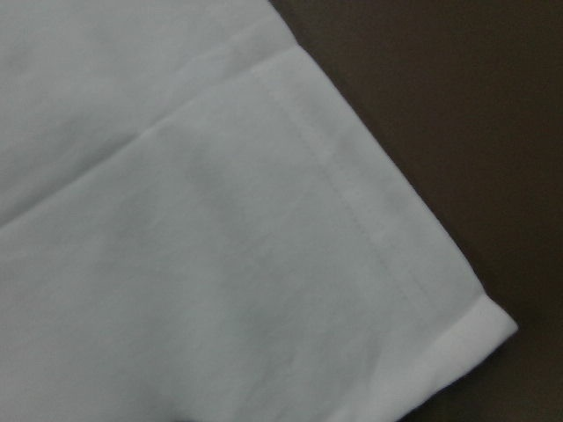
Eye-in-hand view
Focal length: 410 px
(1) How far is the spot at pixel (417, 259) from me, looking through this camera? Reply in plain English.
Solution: Roughly 14.1 cm from the viewpoint.
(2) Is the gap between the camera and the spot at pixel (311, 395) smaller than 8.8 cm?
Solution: No.
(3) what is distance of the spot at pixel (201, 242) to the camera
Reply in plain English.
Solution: Looks like 13.8 cm.
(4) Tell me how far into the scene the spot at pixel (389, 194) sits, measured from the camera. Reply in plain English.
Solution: 14.3 cm.
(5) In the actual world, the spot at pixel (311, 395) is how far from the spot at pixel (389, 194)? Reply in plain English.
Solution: Straight line: 7.3 cm.
